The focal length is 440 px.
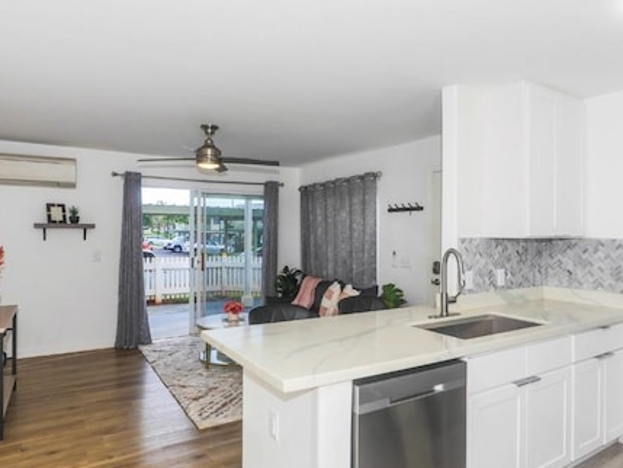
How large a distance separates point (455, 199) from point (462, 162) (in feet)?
0.88

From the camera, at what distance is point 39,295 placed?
5045 mm

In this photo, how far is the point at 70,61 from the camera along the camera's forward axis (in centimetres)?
253

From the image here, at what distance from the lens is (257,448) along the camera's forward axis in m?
2.06

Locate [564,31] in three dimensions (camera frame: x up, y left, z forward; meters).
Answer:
(0.98, -1.22, 2.08)

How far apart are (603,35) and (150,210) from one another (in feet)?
19.6

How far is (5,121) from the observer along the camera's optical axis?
3.98 meters

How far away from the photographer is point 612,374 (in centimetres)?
277

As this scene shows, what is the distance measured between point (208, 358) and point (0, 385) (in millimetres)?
1882

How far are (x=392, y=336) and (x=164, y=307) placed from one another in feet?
22.2

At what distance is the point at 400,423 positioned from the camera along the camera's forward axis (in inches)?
70.0

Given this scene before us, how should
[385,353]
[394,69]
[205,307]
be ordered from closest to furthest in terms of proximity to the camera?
1. [385,353]
2. [394,69]
3. [205,307]

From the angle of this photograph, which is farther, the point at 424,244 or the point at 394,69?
the point at 424,244

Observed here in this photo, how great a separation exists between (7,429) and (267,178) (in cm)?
433

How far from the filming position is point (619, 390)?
2826 mm

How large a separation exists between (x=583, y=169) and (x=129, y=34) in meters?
3.11

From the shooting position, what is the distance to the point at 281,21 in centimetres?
199

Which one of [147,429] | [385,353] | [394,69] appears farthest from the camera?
[147,429]

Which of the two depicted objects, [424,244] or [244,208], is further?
[244,208]

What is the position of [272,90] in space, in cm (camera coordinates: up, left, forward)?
(100, 27, 303)

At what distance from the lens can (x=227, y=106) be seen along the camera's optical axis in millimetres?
3438

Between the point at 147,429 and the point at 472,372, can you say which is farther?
the point at 147,429

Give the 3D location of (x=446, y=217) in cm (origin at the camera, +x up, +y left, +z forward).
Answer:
(11, -90, 290)
